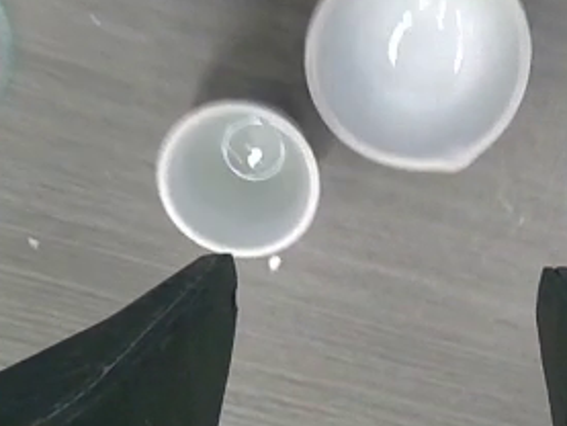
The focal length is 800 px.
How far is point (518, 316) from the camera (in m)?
0.28
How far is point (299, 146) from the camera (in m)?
0.22
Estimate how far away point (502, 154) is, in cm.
26.5
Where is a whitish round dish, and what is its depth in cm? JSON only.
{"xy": [418, 52], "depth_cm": 23.8}
